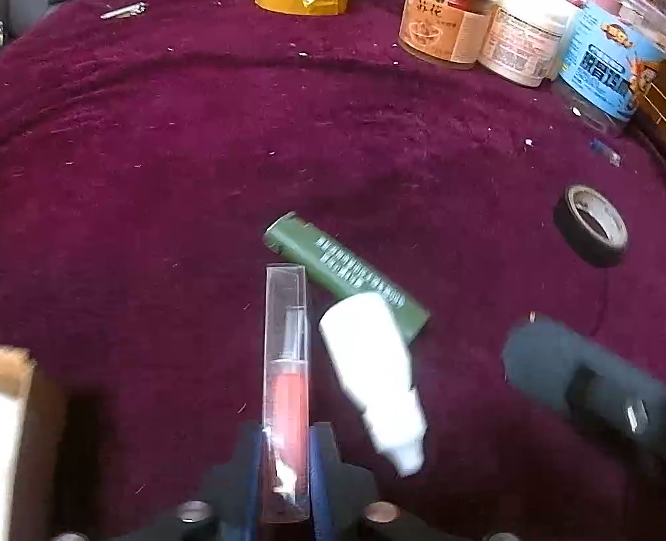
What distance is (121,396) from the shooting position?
13.6 cm

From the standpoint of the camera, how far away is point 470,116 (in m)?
0.297

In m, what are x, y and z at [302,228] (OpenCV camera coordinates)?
(-0.013, -0.019, 0.183)

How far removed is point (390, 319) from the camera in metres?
0.147

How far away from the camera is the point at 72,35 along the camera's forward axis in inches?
12.87

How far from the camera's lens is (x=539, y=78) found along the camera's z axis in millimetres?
360

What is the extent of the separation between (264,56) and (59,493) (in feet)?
1.090

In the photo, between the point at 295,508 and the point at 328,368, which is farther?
the point at 328,368

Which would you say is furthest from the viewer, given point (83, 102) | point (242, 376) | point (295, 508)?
point (83, 102)

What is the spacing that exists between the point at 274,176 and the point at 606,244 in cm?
20.6

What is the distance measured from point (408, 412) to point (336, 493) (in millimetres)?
58

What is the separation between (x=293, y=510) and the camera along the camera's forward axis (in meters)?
0.106

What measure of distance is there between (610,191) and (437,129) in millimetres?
165

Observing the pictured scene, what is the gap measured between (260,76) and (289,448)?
0.881 ft

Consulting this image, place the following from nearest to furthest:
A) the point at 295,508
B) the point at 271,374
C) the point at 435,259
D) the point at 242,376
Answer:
the point at 295,508, the point at 271,374, the point at 242,376, the point at 435,259

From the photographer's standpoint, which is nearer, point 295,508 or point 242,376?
point 295,508

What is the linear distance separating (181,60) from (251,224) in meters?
0.201

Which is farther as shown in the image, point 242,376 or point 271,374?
point 242,376

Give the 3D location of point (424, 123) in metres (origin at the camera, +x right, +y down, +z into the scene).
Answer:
(0.067, -0.107, 0.275)

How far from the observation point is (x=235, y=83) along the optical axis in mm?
275

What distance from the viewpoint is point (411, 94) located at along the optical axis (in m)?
0.299

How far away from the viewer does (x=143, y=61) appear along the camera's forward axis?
0.939 ft

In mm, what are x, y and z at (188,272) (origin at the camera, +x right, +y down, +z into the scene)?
(-64, 0, 174)
